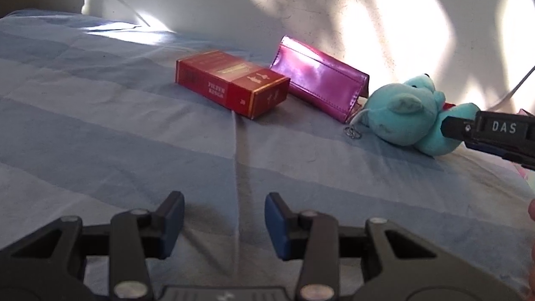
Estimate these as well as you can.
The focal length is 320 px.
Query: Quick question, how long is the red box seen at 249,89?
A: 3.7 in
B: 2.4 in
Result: A
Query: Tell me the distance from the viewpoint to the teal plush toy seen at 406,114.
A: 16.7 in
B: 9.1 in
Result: B
